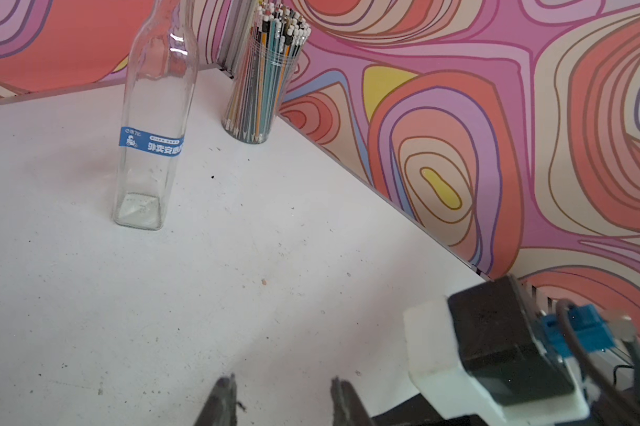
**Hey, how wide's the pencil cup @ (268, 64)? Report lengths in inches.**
3.0 in

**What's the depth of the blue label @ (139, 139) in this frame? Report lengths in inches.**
12.4 in

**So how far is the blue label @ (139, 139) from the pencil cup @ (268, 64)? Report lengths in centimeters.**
26.0 cm

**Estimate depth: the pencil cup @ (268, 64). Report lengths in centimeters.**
50.8 cm

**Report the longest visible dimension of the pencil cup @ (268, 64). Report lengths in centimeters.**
15.2 cm

